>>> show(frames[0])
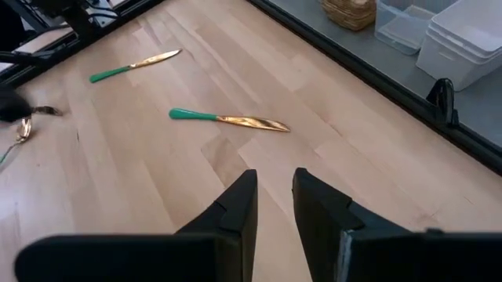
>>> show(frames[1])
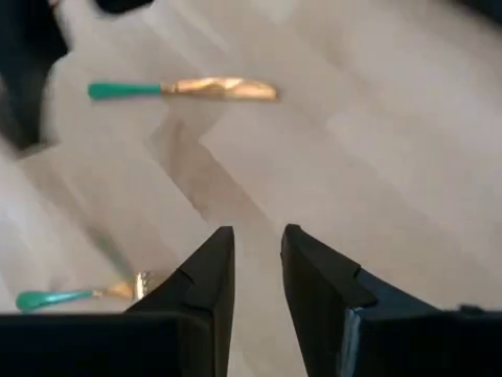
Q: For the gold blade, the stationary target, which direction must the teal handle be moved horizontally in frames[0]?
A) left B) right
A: B) right
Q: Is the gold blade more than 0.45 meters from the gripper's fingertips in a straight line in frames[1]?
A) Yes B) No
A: B) No
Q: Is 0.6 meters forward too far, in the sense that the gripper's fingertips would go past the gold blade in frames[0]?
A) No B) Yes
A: B) Yes
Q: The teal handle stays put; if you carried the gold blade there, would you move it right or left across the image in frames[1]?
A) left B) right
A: A) left
